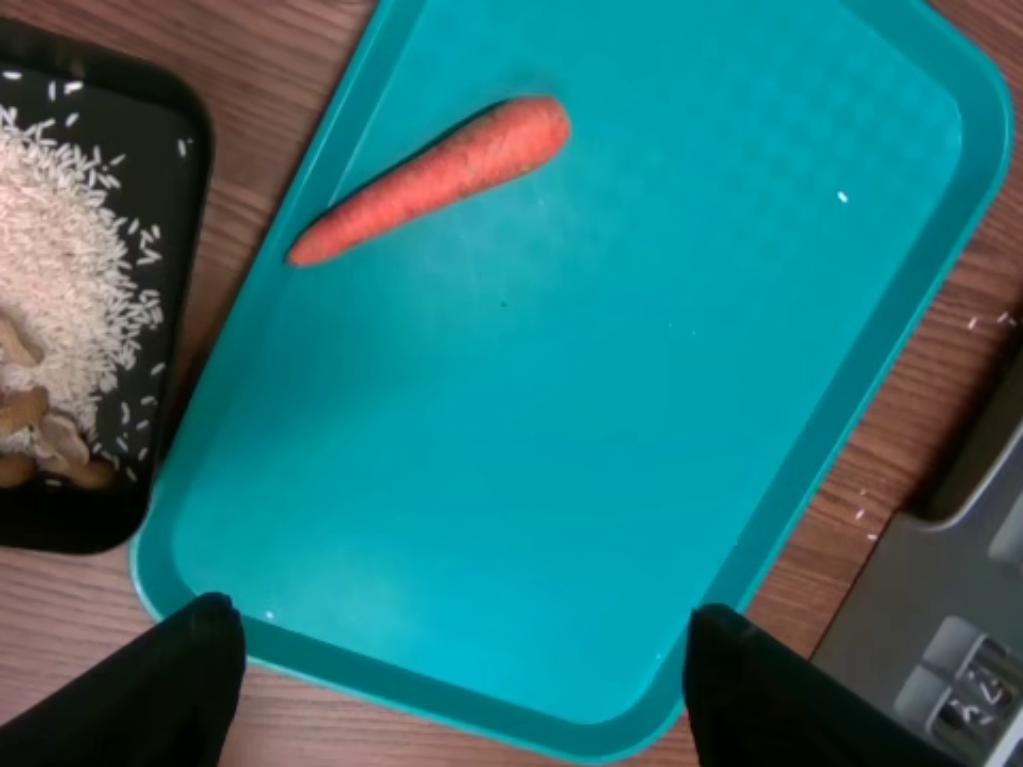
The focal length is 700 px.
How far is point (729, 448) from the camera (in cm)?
36.5
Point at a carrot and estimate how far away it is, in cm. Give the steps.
Pixel: (514, 137)
Endpoints: (287, 251), (564, 113)
Apparent size = √((564 - 287)² + (251 - 113)²) = 309 px
Actual size ≈ 12.6 cm
Depth = focal length × actual size / apparent size = 700 × 12.6 / 309 = 28.5 cm
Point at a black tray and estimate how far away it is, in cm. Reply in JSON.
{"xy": [139, 107], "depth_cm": 26.8}
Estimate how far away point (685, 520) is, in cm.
37.0
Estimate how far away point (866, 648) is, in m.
0.399
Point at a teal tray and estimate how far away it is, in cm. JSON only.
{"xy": [529, 405], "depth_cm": 33.4}
